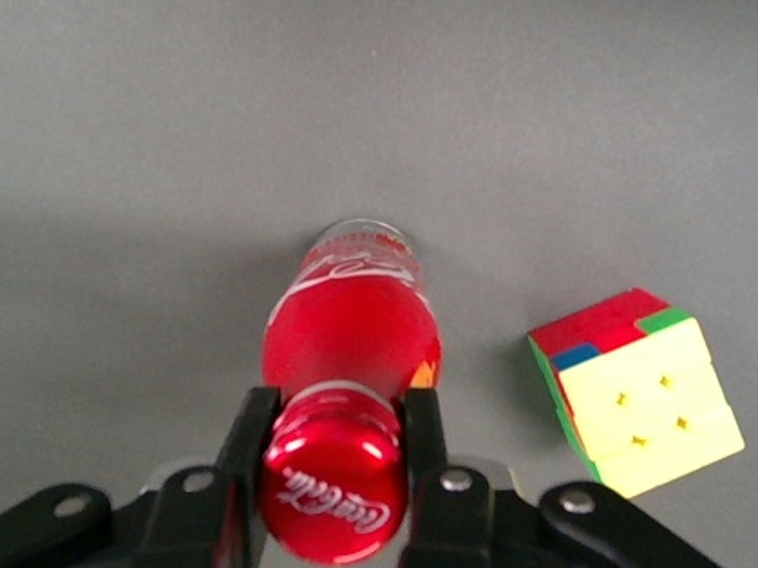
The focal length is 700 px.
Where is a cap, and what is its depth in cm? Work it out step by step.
Position in the image: (335, 489)
Endpoints: (333, 382), (333, 565)
Size in the image = 565 - 382 = 183 px
Real size ≈ 3.1 cm
Distance from the camera = focal length · real size / size in the image = 700 · 3.1 / 183 = 11.9 cm
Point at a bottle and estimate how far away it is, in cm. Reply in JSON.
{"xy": [351, 335], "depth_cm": 15.9}
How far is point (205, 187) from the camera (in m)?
0.275
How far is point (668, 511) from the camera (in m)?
0.290
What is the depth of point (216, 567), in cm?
9.2
